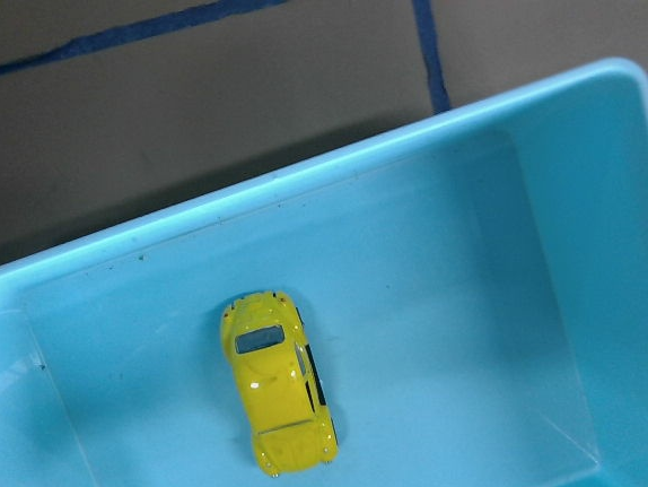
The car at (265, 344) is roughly 1.8 in across.
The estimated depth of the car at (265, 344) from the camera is 11.3 in.
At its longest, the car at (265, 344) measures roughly 4.2 in.
